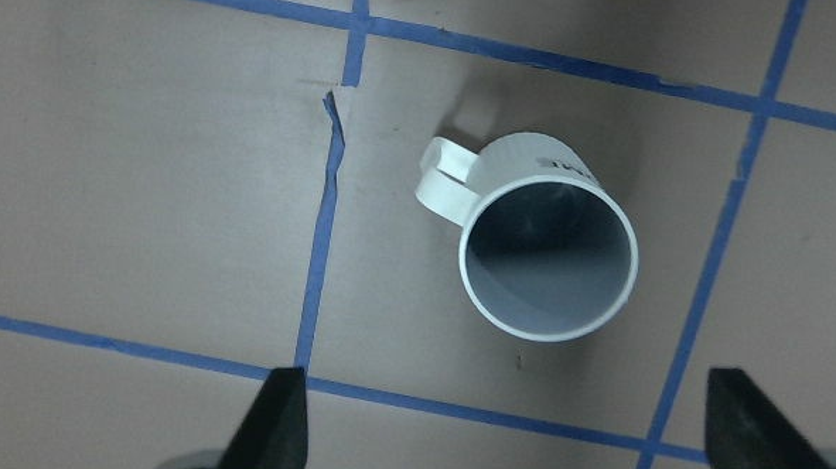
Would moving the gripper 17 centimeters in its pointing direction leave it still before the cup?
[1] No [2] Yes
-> 2
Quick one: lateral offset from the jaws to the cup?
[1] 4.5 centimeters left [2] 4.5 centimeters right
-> 2
